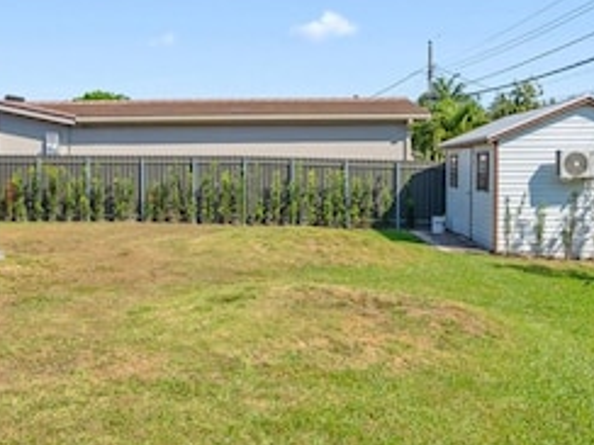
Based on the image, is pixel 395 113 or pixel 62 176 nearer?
pixel 62 176

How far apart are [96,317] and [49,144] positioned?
608 inches

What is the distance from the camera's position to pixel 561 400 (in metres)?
4.67

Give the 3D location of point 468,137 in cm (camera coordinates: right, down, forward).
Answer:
(363, -187, 1544)

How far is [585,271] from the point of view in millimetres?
11674

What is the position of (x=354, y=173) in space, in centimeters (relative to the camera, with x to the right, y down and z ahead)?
(141, -129, 1831)

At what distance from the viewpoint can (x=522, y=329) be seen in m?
6.60

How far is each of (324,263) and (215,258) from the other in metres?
1.71

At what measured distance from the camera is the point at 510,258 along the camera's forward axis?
13.0 meters

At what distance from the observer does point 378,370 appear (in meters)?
5.16

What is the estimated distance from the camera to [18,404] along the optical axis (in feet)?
13.9

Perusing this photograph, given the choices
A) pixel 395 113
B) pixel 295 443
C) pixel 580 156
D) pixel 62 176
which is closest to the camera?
pixel 295 443

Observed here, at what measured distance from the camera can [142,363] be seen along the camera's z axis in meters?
5.19

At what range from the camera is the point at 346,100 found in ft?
79.0

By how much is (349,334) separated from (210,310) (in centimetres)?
158

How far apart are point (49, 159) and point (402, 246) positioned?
9.92m

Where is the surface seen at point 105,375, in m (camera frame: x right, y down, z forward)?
(-1.33, 1.04, 4.87)

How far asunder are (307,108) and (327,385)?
748 inches

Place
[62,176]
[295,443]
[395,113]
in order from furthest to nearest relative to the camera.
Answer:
[395,113], [62,176], [295,443]

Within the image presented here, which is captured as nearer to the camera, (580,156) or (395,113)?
(580,156)

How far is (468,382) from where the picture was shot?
495 centimetres

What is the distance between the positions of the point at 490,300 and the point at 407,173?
10398 mm
